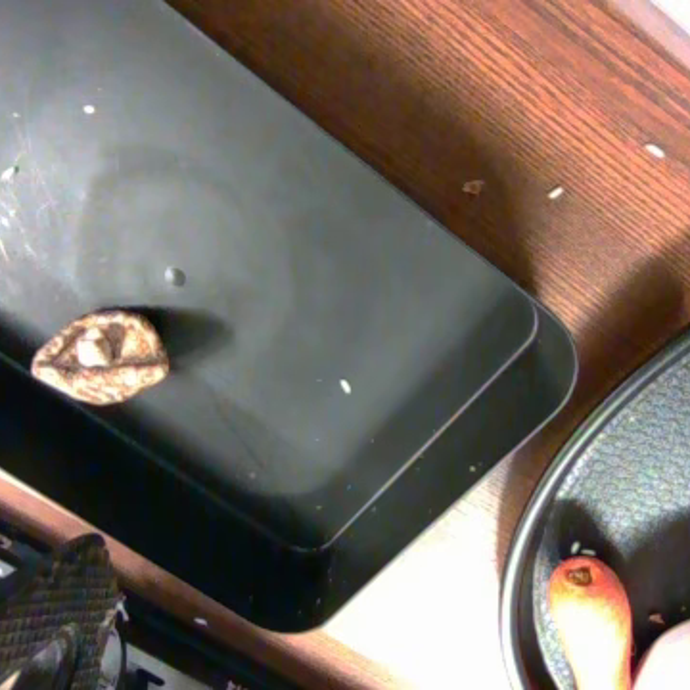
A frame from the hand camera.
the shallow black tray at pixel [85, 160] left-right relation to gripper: Left.
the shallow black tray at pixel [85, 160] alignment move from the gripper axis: Left: 12.4 cm; up: 3.3 cm.
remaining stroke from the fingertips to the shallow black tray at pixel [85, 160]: 16.4 cm.
